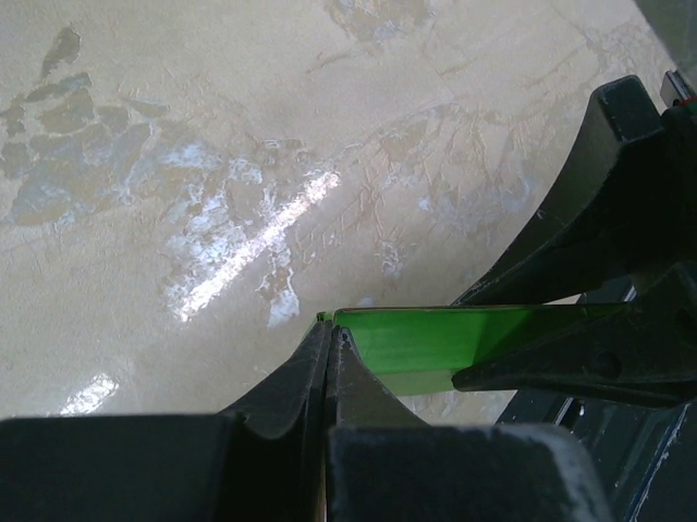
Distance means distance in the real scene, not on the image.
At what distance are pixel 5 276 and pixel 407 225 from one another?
0.703 feet

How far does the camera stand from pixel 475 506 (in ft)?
0.10

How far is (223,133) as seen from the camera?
248 mm

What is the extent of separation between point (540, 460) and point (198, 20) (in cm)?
30.1

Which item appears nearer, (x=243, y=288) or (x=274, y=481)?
(x=274, y=481)

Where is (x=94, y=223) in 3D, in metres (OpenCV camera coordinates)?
(-0.136, -0.021, 0.219)

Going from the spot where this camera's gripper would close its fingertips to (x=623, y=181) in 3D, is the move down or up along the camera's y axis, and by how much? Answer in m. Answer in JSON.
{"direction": "up", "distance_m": 0.047}

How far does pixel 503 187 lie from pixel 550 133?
0.219 feet

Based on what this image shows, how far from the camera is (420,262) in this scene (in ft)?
0.87

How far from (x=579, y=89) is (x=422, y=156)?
0.523 feet

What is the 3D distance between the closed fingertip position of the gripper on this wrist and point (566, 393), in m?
0.09

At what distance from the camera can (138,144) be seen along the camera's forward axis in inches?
9.18

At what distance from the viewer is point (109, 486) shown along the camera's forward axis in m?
0.03

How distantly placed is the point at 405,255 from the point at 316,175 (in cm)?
7.3

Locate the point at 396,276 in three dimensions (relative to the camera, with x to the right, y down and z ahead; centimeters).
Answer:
(2.5, 0.7, 25.8)

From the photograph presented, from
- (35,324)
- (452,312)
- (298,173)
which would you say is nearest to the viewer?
(452,312)

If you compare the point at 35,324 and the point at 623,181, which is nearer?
the point at 623,181

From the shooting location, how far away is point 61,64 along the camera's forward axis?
23.1 centimetres

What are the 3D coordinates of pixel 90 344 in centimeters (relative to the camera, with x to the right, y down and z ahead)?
(-13.0, 3.9, 20.7)

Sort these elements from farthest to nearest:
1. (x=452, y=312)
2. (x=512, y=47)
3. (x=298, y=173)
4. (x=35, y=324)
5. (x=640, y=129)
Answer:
(x=512, y=47), (x=298, y=173), (x=35, y=324), (x=452, y=312), (x=640, y=129)

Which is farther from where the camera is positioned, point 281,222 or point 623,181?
point 281,222

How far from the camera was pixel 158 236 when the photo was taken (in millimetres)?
226

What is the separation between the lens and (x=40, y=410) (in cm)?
19.6

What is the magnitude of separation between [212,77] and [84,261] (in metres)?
0.13

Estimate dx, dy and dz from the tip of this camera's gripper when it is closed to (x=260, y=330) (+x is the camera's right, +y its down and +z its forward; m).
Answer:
(-0.043, 0.011, 0.082)

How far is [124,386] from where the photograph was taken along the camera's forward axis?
0.680 ft

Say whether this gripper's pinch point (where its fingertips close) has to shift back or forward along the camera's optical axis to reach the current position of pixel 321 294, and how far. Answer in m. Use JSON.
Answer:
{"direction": "forward", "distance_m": 0.095}
